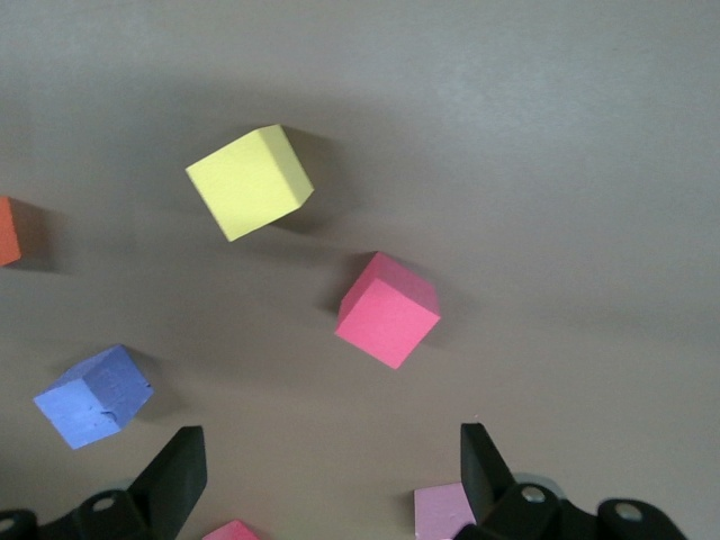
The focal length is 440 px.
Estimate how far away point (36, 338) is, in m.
0.435
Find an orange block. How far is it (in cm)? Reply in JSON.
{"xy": [8, 235], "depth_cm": 38.6}
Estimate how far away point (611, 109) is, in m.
0.322
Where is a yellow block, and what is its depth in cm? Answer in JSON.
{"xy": [251, 182], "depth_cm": 29.7}
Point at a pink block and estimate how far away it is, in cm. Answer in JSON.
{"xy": [388, 309], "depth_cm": 33.1}
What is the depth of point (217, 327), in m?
0.414
